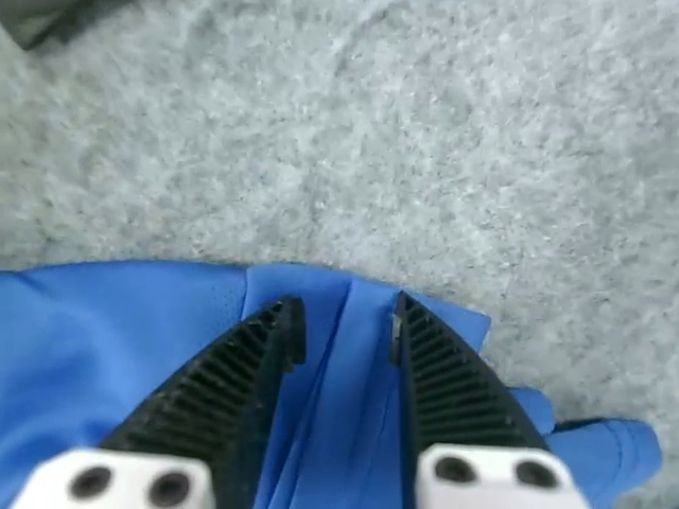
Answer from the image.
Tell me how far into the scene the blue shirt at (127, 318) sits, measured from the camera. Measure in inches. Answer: 4.8 in
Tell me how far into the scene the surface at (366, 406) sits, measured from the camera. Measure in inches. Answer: 5.2 in
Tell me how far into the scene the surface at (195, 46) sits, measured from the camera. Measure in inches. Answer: 4.4 in
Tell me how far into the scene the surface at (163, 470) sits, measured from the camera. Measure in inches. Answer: 2.9 in
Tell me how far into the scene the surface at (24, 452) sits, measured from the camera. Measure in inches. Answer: 5.0 in
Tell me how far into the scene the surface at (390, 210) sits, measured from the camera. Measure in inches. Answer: 4.9 in
